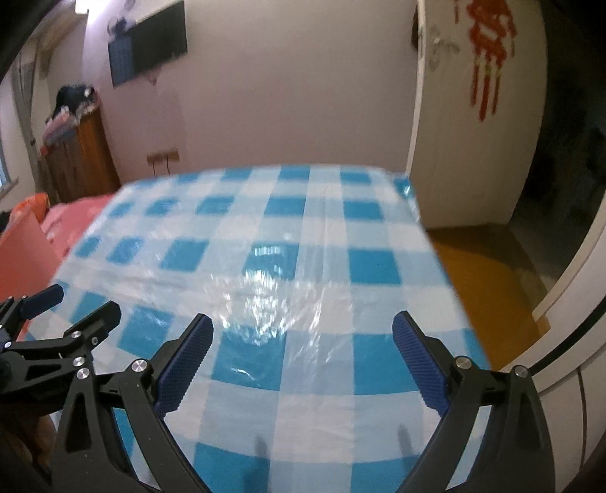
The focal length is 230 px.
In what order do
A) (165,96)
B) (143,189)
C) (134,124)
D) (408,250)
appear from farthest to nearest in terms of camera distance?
(134,124) > (165,96) > (143,189) > (408,250)

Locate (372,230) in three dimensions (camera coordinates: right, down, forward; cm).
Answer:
(8.6, -2.7, 29.1)

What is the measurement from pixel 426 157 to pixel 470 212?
0.565 m

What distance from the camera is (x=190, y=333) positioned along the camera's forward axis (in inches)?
3.45

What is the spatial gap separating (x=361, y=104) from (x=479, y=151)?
0.701m

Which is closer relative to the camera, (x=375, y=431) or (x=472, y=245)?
(x=375, y=431)

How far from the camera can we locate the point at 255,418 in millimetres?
133

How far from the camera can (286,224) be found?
0.980 ft

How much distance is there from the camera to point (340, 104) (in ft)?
3.646

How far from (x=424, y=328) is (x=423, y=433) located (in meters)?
0.097

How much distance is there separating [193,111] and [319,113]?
32.08 inches

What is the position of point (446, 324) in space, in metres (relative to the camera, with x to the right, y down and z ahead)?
(0.135, 0.070, 0.187)

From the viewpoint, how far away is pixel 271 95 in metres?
1.111

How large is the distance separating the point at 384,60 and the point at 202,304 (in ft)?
4.496

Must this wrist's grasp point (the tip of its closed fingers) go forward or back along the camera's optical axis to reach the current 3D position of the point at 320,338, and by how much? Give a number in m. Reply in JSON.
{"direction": "forward", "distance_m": 0.055}

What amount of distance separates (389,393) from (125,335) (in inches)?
9.72

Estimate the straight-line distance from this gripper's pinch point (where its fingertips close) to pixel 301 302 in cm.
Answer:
8.3

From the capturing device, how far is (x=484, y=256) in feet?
3.570

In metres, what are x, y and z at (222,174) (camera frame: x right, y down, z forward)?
(-0.163, -0.152, 0.422)

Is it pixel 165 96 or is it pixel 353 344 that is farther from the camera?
pixel 165 96

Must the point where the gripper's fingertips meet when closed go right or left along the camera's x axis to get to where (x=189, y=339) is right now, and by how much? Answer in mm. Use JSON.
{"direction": "left", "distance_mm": 49}

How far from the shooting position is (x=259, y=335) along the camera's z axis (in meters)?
0.186

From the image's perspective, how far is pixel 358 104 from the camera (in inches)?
43.20

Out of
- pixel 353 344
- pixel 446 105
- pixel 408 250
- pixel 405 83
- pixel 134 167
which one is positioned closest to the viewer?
pixel 353 344

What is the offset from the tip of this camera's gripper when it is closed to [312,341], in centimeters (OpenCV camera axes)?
(0.4, 3.7, 5.3)

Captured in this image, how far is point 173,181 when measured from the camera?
413mm

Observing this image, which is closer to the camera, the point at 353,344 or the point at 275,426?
the point at 275,426
